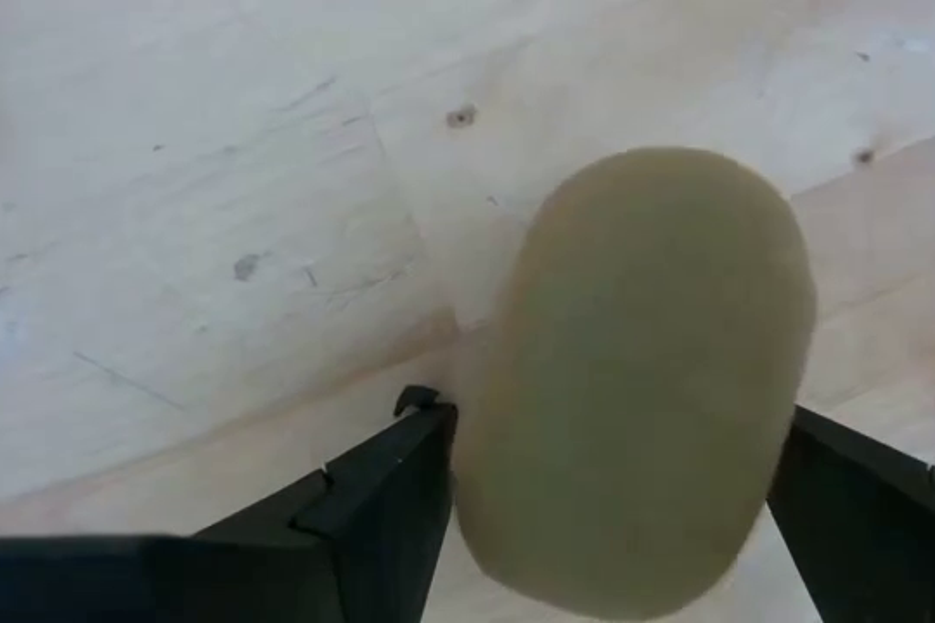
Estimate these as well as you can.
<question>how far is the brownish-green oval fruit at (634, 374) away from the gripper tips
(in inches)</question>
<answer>1.3 inches</answer>
